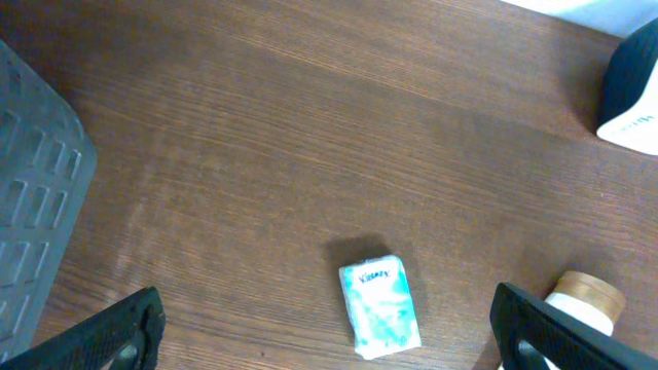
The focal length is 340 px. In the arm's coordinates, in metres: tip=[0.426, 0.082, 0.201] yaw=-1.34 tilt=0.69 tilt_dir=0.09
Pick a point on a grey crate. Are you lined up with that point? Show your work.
Grey crate: pixel (46, 147)
Spot straight below the gripper: (302, 274)
Error right in the image ≈ -0.170 m
Error up in the image ≈ 0.082 m
Image right, in the arm's axes = (cos(yaw), sin(yaw)) = (cos(-1.34), sin(-1.34)) = (0.229, -0.973)
Image up, in the arm's axes = (-sin(yaw), cos(yaw)) = (0.973, 0.229)
Move = error right × image right + error up × image up = -0.170 × (0.229, -0.973) + 0.082 × (0.973, 0.229) = (0.041, 0.184) m
Target = tip + move = (0.426, 0.082) + (0.041, 0.184) = (0.467, 0.266) m
Length of the move = √(0.041² + 0.184²) = 0.189 m
Lined up (within 0.02 m)? 0.189 ≥ 0.02, so no
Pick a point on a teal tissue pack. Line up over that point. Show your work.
Teal tissue pack: pixel (373, 279)
Spot straight below the gripper: (302, 274)
Error right in the image ≈ 0.059 m
Error up in the image ≈ -0.002 m
Image right, in the arm's axes = (cos(yaw), sin(yaw)) = (cos(-1.34), sin(-1.34)) = (0.229, -0.973)
Image up, in the arm's axes = (-sin(yaw), cos(yaw)) = (0.973, 0.229)
Move = error right × image right + error up × image up = 0.059 × (0.229, -0.973) + (-0.002) × (0.973, 0.229) = (0.012, -0.058) m
Target = tip + move = (0.426, 0.082) + (0.012, -0.058) = (0.438, 0.024) m
Length of the move = √(0.012² + (-0.058)²) = 0.059 m
Lined up before the move (within 0.02 m)? 0.059 ≥ 0.02, so no
